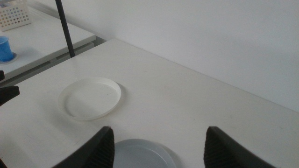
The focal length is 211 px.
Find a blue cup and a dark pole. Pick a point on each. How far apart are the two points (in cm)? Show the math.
Blue cup: pixel (4, 49), depth ≈ 78.5 cm
Dark pole: pixel (65, 28), depth ≈ 78.3 cm
Difference across the image ≈ 24.0 cm
Depth difference = 78.5 − 78.3 = 0.2 cm
Total distance = √(difference across the image² + depth difference²) = √(24.0² + 0.2²) = 24.0 cm
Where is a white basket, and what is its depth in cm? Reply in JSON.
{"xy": [13, 16], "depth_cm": 101.8}
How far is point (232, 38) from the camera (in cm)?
61.6
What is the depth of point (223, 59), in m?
0.67
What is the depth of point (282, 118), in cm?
57.6
